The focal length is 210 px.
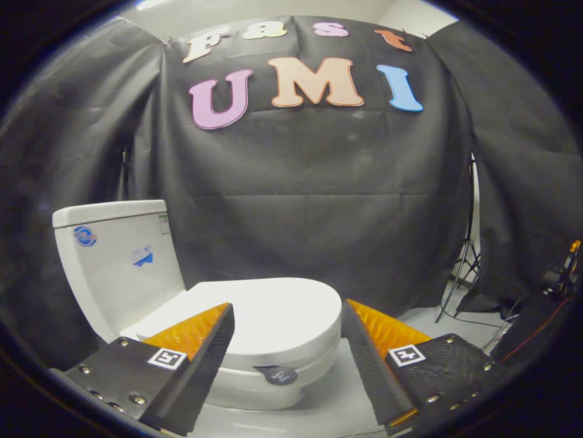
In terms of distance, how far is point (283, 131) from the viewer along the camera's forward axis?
0.736 m

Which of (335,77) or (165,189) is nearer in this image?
(335,77)

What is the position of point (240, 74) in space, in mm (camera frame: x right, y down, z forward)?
(-226, -740, 703)

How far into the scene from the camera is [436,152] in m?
0.653

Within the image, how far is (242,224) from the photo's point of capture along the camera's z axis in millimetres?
796

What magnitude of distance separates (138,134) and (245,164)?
0.567m

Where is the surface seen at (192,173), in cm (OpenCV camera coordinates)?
(-41.9, -22.6, 80.2)

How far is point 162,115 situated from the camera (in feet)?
2.520

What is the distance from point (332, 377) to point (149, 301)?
65.3 cm

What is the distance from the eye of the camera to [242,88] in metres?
0.716

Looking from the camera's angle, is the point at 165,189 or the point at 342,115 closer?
the point at 342,115

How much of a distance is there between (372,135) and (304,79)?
0.382m

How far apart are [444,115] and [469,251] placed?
79.7cm

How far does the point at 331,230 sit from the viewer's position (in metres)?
0.753

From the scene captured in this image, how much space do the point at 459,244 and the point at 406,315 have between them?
0.497 meters

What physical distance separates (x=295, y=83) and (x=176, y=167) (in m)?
0.653

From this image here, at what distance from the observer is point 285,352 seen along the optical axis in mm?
241

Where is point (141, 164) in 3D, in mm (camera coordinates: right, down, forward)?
(-649, -278, 715)

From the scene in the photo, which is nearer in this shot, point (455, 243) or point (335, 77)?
point (335, 77)

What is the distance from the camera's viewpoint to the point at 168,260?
0.556 meters

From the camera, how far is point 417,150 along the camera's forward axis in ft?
2.195
